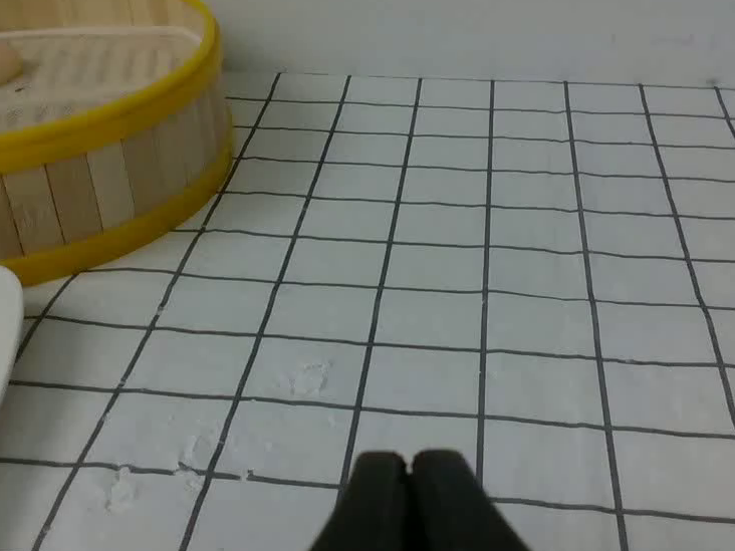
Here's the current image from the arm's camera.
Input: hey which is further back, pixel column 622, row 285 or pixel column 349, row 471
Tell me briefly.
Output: I'd go with pixel column 622, row 285.
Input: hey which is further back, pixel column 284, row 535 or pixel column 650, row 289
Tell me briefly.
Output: I'd go with pixel column 650, row 289.
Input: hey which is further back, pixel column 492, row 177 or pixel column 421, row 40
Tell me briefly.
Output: I'd go with pixel column 421, row 40.
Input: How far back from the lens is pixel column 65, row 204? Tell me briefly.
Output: Roughly 40.5 cm from the viewpoint.
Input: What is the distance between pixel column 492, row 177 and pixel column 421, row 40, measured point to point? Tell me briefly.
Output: Somewhere around 14.5 cm.
